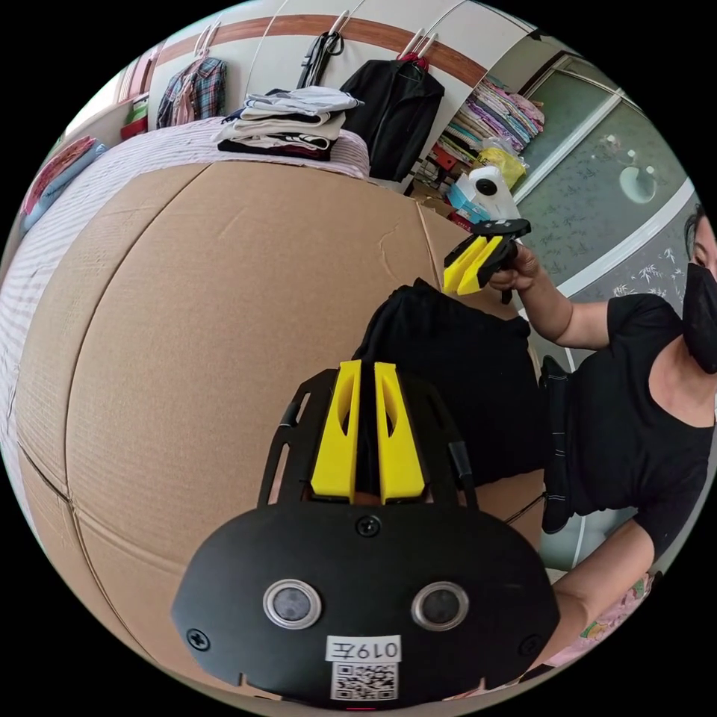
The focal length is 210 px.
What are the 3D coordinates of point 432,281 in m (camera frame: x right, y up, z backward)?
(0.139, 0.161, -0.385)

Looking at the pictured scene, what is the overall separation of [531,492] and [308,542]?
544 millimetres

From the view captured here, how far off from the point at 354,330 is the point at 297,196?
1.111 feet

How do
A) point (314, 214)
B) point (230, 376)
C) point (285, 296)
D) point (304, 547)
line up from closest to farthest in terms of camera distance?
point (304, 547) < point (230, 376) < point (285, 296) < point (314, 214)

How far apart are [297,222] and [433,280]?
0.284 meters

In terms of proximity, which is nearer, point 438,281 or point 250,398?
point 250,398

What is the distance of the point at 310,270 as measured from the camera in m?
0.296

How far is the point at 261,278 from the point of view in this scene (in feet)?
0.869

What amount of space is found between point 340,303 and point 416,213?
406mm

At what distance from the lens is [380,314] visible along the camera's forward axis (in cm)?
28.0

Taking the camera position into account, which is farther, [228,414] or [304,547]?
[228,414]

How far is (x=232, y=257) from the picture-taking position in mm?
260

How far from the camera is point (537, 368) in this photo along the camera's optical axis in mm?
428

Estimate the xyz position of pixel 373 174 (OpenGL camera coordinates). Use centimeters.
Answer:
(9.9, 168.8, -143.1)

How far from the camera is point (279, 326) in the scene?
0.252 meters

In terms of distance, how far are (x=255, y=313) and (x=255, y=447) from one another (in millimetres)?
163

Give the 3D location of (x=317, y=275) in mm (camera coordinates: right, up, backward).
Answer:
(-67, 131, -298)

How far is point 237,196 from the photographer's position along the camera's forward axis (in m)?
0.304

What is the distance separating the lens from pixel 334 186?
403 millimetres

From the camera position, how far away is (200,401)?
19.1 centimetres

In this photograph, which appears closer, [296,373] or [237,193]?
[296,373]

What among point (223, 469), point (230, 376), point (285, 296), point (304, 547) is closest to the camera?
point (304, 547)

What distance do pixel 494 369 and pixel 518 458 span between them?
153 mm
